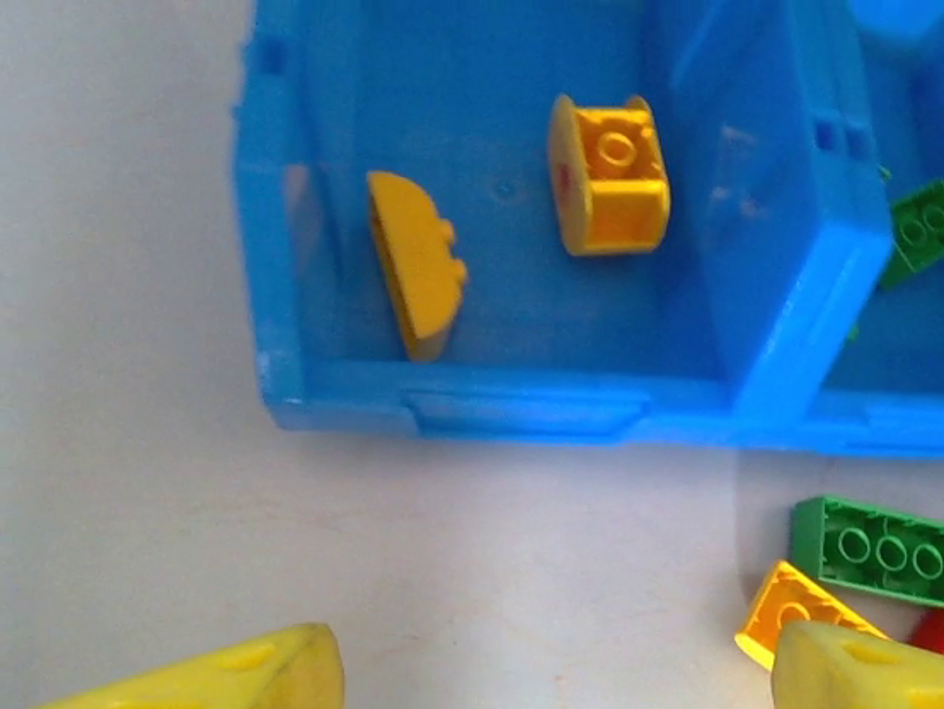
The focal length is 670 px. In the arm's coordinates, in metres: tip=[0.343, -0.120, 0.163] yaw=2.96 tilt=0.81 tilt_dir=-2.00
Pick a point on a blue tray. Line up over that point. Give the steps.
Blue tray: at (706, 340)
Going straight down, the gripper lands at: (452, 646)
Offset right in the image ≈ 0.080 m
Offset up in the image ≈ 0.100 m
Image right, in the arm's axes = (cos(yaw), sin(yaw)) = (cos(2.96), sin(2.96)) = (-0.984, 0.181)
Image up, in the arm's axes = (-sin(yaw), cos(yaw)) = (-0.181, -0.984)
Move = offset right × image right + offset up × image up = 0.080 × (-0.984, 0.181) + 0.100 × (-0.181, -0.984) = (-0.097, -0.084) m
Goal = tip + move = (0.343, -0.120) + (-0.097, -0.084) = (0.246, -0.204) m
Distance to move = √((-0.097)² + (-0.084)²) = 0.128 m
Lined up to begin with (within 0.02 m)? 0.128 ≥ 0.02, so no
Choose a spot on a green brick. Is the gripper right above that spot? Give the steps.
Green brick: at (849, 544)
Going straight down, the gripper lands at: (452, 646)
Offset right in the image ≈ 0.149 m
Offset up in the image ≈ 0.035 m
Image right, in the arm's axes = (cos(yaw), sin(yaw)) = (cos(2.96), sin(2.96)) = (-0.984, 0.181)
Image up, in the arm's axes = (-sin(yaw), cos(yaw)) = (-0.181, -0.984)
Move = offset right × image right + offset up × image up = 0.149 × (-0.984, 0.181) + 0.035 × (-0.181, -0.984) = (-0.153, -0.007) m
Goal = tip + move = (0.343, -0.120) + (-0.153, -0.007) = (0.190, -0.127) m
Distance to move = √((-0.153)² + (-0.007)²) = 0.153 m
Lined up (within 0.02 m)? 0.153 ≥ 0.02, so no
